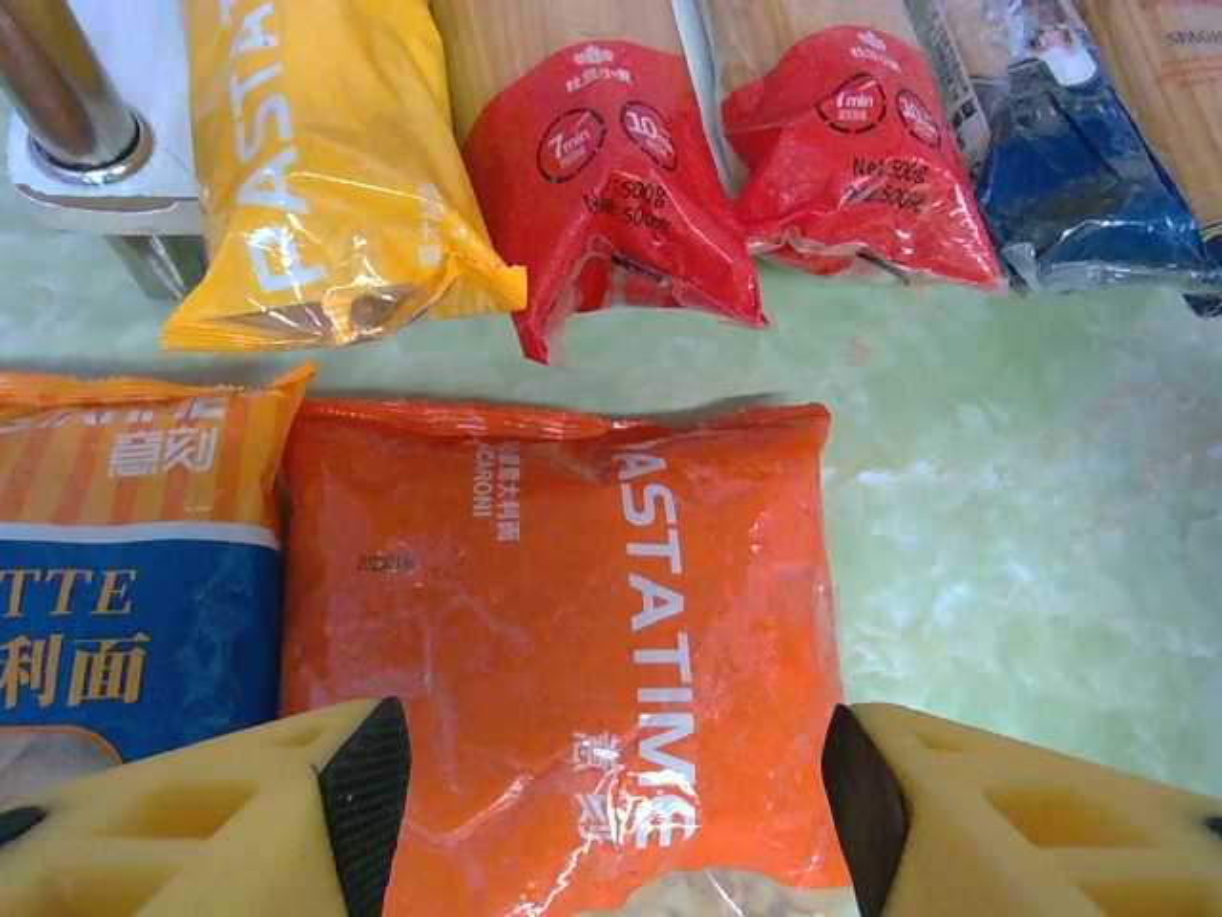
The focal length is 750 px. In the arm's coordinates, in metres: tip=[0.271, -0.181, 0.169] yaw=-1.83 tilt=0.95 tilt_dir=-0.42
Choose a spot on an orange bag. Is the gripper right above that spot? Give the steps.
Orange bag: pixel (575, 633)
Where the gripper would land: (534, 742)
Offset right in the picture ≈ 0.009 m
Offset up in the picture ≈ 0.027 m
Picture right, in the arm's axes = (cos(yaw), sin(yaw)) = (cos(-1.83), sin(-1.83)) = (-0.256, -0.967)
Picture up, in the arm's axes = (-sin(yaw), cos(yaw)) = (0.967, -0.256)
Move = offset right × picture right + offset up × picture up = 0.009 × (-0.256, -0.967) + 0.027 × (0.967, -0.256) = (0.024, -0.016) m
Target = tip + move = (0.271, -0.181) + (0.024, -0.016) = (0.295, -0.197) m
Distance to move = √(0.024² + (-0.016)²) = 0.029 m
Lined up (within 0.02 m)? 0.029 ≥ 0.02, so no
